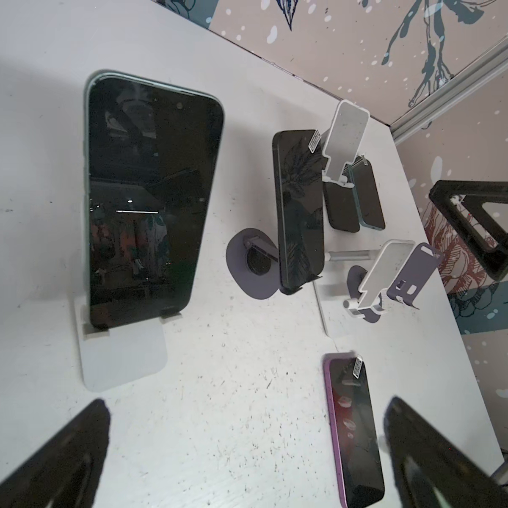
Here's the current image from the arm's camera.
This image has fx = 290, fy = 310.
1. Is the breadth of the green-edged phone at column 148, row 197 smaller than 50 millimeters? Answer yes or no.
No.
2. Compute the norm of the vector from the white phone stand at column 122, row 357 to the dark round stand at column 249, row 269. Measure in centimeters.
~17 centimeters.
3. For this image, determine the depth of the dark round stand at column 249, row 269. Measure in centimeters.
~35 centimeters.
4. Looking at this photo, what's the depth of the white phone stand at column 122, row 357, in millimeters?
~236 millimeters.
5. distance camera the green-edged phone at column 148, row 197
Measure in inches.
~6 inches.
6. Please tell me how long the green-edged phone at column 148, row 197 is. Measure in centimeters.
~14 centimeters.
